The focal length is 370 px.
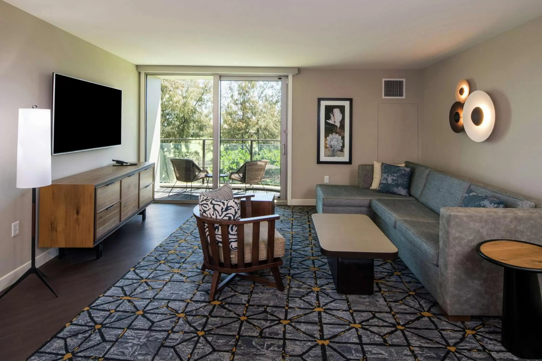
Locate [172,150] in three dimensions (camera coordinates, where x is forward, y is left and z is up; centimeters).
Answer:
(675, 179, 55)

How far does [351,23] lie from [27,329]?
12.3ft

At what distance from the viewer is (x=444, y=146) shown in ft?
18.0

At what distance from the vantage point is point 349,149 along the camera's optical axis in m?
6.48

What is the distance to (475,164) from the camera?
4.52 meters

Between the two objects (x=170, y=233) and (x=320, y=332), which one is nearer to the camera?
(x=320, y=332)

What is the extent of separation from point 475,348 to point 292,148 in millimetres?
4629

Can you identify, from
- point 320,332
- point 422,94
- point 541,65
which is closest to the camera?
point 320,332

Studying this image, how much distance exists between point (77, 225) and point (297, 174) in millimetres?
3837

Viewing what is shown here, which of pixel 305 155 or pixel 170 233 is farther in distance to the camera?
pixel 305 155

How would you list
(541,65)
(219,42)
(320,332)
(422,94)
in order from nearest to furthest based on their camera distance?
(320,332), (541,65), (219,42), (422,94)

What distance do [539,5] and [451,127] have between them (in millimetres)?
2048

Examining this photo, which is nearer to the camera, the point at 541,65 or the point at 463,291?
the point at 463,291

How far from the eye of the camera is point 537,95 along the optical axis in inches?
137

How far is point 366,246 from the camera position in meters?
3.08

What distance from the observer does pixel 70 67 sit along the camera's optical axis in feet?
13.9

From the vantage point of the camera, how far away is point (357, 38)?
433 centimetres

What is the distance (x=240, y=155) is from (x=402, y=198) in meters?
2.95

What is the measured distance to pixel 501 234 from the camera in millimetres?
2557

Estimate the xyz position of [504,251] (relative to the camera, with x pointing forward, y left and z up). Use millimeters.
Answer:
(2318, -1457, -445)

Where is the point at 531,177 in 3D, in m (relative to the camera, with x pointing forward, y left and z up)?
(3.54, -2.49, 0.02)

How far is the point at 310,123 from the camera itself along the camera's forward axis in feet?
21.4

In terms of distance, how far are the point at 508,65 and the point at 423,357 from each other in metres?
3.24
